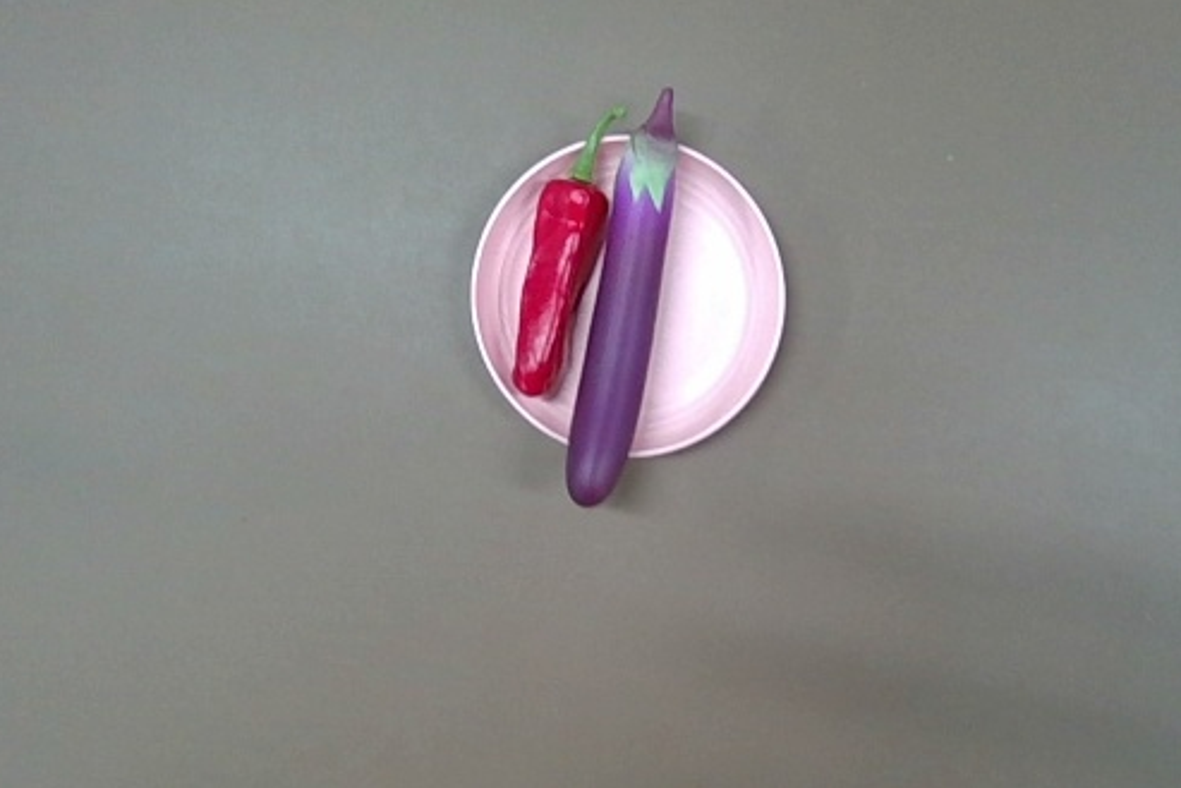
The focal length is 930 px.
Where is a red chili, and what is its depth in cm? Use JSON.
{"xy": [573, 207], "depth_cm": 55.5}
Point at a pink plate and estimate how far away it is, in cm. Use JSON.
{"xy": [724, 279], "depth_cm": 60.1}
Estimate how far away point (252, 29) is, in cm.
58.4
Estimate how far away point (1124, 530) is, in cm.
63.7
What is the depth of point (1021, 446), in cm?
62.8
